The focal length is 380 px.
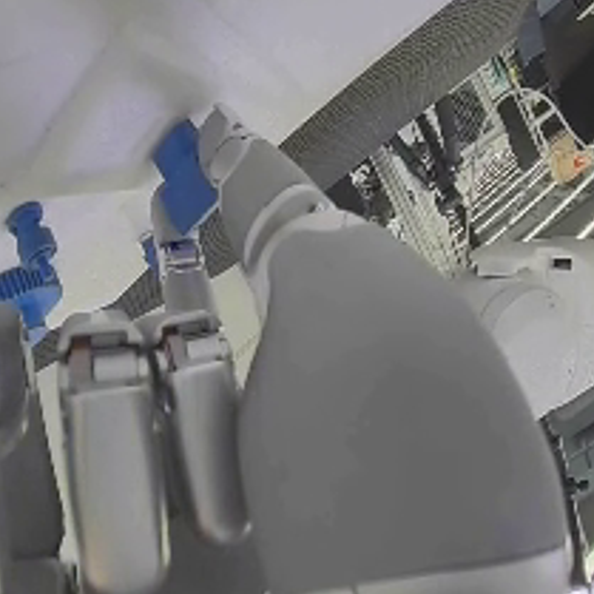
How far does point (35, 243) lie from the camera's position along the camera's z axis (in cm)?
11.3

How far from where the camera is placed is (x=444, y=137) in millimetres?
694

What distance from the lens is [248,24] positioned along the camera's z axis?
10.6 cm

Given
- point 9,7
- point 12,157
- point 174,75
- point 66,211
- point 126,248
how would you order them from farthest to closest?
point 126,248 → point 66,211 → point 174,75 → point 12,157 → point 9,7

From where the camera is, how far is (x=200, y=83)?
12.0cm

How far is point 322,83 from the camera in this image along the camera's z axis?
190mm

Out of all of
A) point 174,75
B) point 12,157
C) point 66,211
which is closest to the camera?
point 12,157

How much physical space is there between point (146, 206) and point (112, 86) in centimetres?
10.0

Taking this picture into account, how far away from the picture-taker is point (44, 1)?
5.5 centimetres

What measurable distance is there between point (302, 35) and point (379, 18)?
0.05m

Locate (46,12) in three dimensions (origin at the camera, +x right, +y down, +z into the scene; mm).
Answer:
(-49, -45, 58)

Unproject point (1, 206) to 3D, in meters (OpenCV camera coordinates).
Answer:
(-0.095, -0.022, 0.100)

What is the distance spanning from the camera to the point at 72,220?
0.14m

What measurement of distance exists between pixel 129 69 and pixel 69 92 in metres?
0.02

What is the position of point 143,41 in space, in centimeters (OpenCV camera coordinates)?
(-3.9, -5.3, 8.5)

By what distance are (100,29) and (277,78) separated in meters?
0.09

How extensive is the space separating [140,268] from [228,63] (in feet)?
0.66

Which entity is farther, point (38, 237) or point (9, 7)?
point (38, 237)

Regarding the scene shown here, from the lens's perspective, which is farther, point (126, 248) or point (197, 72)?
point (126, 248)

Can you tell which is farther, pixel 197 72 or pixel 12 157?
pixel 197 72

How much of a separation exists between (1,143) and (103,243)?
0.381ft

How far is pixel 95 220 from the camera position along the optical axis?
159mm

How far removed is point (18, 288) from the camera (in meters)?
0.14
